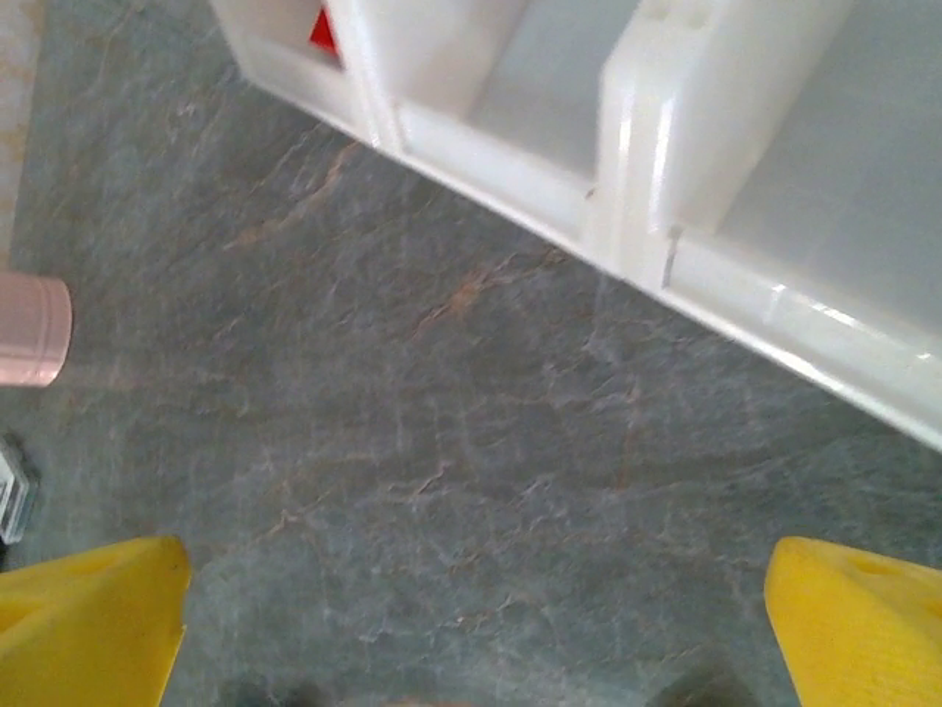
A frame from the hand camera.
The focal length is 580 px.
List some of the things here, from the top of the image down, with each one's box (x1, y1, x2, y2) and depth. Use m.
white plastic bin: [213, 0, 942, 448], 0.182 m
red object: [311, 9, 340, 59], 0.250 m
pink cylindrical cup: [0, 272, 72, 386], 0.440 m
clear plastic object: [0, 437, 38, 545], 0.460 m

